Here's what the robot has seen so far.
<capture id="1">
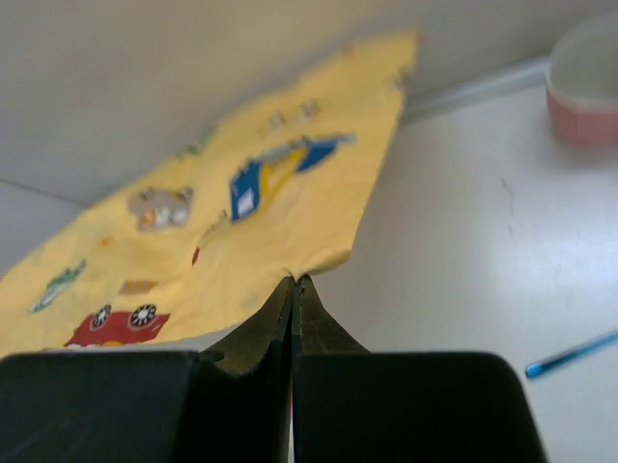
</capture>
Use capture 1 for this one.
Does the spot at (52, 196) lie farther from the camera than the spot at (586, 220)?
Yes
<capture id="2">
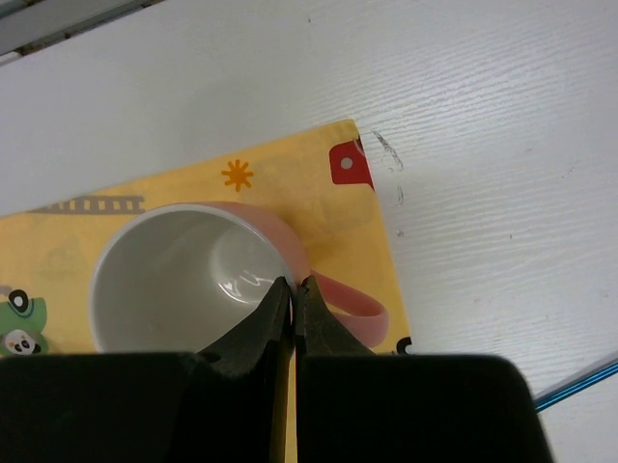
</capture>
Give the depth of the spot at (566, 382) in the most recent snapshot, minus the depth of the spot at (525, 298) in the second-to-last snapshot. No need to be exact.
-0.15 meters
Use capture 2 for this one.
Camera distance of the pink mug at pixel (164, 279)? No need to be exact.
0.18 meters
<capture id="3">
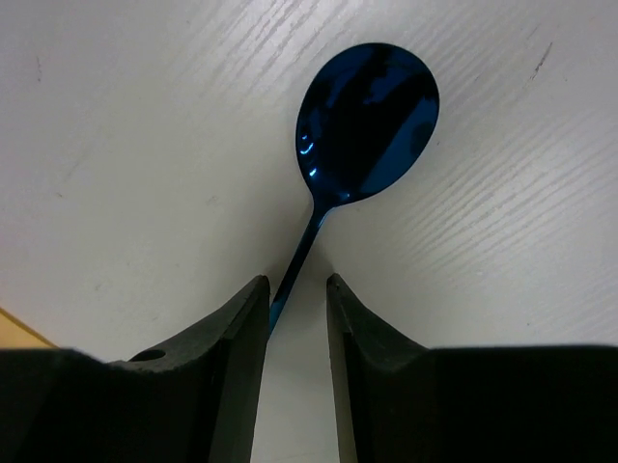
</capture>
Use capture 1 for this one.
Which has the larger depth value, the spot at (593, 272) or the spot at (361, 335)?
The spot at (361, 335)
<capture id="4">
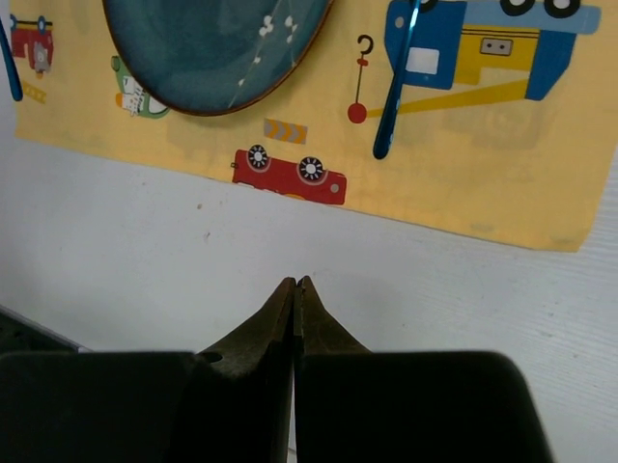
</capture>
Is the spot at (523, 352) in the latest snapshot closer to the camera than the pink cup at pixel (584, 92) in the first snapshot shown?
Yes
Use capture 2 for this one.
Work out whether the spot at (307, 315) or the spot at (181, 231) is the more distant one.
The spot at (181, 231)
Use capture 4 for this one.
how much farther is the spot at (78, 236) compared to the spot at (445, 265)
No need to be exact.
0.16 meters
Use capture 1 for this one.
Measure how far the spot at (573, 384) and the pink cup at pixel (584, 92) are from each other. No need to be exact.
0.28 meters
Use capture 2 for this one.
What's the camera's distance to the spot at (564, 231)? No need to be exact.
0.21 meters
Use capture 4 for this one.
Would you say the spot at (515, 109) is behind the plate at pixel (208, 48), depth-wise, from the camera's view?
No
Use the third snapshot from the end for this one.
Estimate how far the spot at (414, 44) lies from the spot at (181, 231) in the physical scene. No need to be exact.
0.16 meters
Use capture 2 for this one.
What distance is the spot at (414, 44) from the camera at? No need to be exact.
0.21 meters
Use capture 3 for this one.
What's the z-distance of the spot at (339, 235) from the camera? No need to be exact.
0.15 meters
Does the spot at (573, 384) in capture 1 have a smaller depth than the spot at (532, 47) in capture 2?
No
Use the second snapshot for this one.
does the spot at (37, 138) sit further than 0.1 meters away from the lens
Yes
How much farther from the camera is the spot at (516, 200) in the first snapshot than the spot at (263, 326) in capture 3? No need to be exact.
0.28 meters
